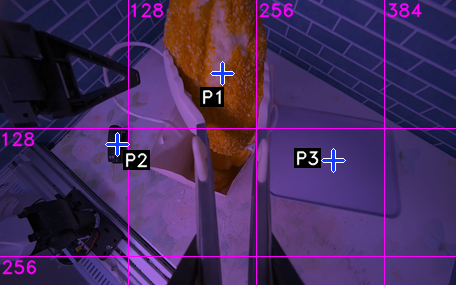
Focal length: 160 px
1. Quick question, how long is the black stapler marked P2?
103 mm
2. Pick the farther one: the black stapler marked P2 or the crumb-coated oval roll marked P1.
the black stapler
